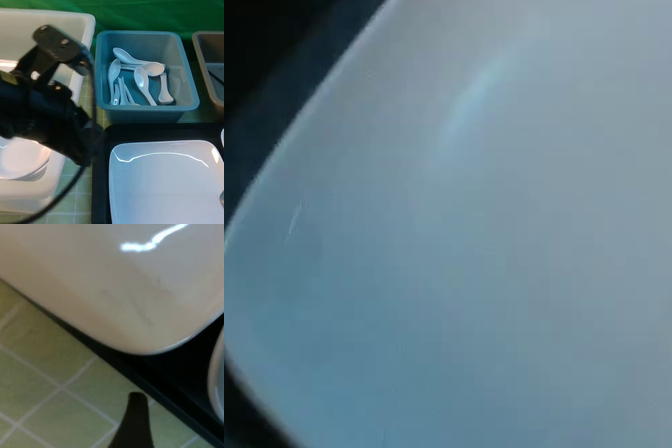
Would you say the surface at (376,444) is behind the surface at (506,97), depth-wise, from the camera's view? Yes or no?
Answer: no
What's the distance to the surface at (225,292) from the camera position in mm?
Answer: 316 millimeters
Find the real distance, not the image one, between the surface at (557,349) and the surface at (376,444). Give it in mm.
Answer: 58 millimeters
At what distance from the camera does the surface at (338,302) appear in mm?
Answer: 325 millimeters
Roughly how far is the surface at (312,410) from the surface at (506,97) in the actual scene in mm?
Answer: 110 millimeters
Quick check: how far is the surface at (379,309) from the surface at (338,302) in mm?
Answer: 11 millimeters
